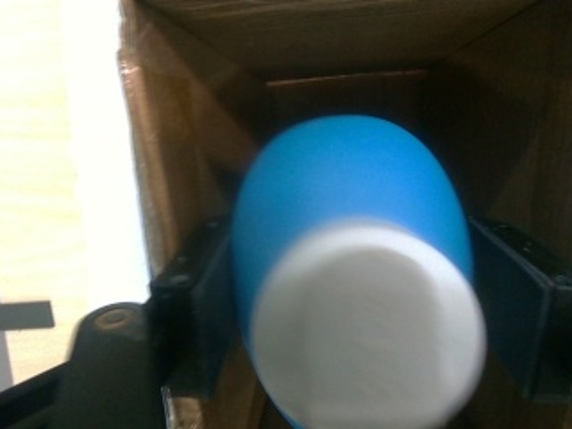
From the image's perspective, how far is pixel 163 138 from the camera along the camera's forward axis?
7.2cm

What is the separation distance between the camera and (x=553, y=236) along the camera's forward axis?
0.077 m

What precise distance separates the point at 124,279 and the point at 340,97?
0.621 feet

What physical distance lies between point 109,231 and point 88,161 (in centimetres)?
4.8

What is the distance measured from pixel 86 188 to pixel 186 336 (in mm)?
232

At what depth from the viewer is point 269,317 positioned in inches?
2.61

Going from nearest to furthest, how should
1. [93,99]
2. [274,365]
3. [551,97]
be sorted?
[274,365], [551,97], [93,99]

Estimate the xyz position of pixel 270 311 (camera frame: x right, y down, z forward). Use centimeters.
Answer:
(-0.2, 1.7, 6.6)

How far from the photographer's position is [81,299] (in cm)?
29.1

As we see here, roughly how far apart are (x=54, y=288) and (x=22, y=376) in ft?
0.252

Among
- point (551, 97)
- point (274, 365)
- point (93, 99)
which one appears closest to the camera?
point (274, 365)

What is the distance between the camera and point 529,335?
7.1 cm

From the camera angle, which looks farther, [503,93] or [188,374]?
[503,93]

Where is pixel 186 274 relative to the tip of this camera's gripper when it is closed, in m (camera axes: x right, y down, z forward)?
(-0.036, 0.003, -0.040)

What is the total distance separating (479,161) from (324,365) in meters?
0.102

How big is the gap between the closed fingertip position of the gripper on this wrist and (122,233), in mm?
202

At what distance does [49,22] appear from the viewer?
26.6 cm

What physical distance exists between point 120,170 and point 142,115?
0.214 meters

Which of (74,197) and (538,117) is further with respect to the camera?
(74,197)

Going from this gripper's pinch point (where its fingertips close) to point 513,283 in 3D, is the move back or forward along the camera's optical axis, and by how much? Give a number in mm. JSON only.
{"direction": "back", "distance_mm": 37}

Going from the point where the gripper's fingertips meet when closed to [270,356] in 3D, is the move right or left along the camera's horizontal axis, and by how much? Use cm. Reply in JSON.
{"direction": "left", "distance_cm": 2.1}

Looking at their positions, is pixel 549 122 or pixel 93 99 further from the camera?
pixel 93 99

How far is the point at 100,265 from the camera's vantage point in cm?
27.6

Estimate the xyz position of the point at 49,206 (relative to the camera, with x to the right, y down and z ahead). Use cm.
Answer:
(-16.6, -0.6, 28.4)

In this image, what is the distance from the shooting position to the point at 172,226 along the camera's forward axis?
3.03 inches

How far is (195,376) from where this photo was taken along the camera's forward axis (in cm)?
7.3

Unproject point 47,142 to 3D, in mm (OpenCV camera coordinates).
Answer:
(-163, -50, 277)
